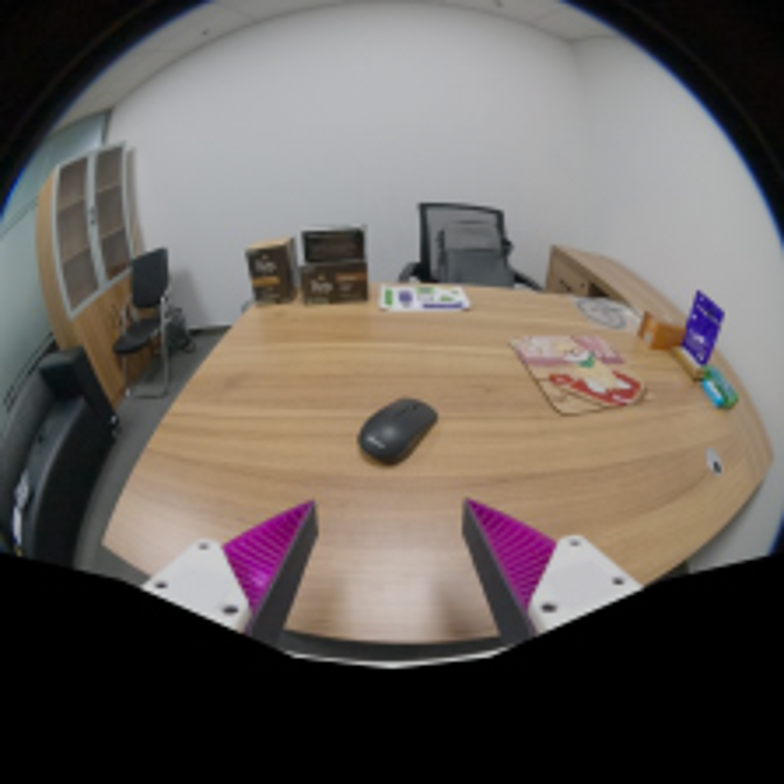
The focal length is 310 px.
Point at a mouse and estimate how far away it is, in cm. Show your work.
Location: (397, 428)
Opposite edges: (379, 412), (414, 447)
Size in the image = √((414 − 379)² + (447 − 412)²) = 49 px
Actual size ≈ 5.6 cm
Distance = focal length × actual size ÷ size in the image = 310 × 5.6 ÷ 49 = 35.4 cm
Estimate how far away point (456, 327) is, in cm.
57.4
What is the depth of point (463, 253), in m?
1.201
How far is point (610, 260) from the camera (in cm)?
124.2
